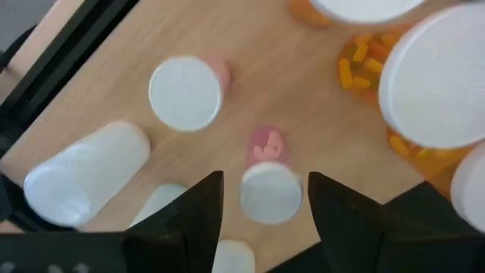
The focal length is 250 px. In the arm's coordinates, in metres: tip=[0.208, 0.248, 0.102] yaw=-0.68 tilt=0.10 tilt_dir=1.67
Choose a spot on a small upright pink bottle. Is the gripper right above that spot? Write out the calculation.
Small upright pink bottle: pixel (270, 182)
Where the gripper would land: (267, 181)
Error right in the picture ≈ 0.001 m
Error up in the picture ≈ 0.003 m
Picture right, in the arm's axes = (cos(yaw), sin(yaw)) = (cos(-0.68), sin(-0.68)) = (0.778, -0.629)
Picture up, in the arm's axes = (-sin(yaw), cos(yaw)) = (0.629, 0.778)
Move = error right × picture right + error up × picture up = 0.001 × (0.778, -0.629) + 0.003 × (0.629, 0.778) = (0.003, 0.002) m
New position = tip + move = (0.208, 0.248) + (0.003, 0.002) = (0.211, 0.250) m
Distance to move = √(0.003² + 0.002²) = 0.004 m
Lined up (within 0.02 m)? 0.004 < 0.02, so yes
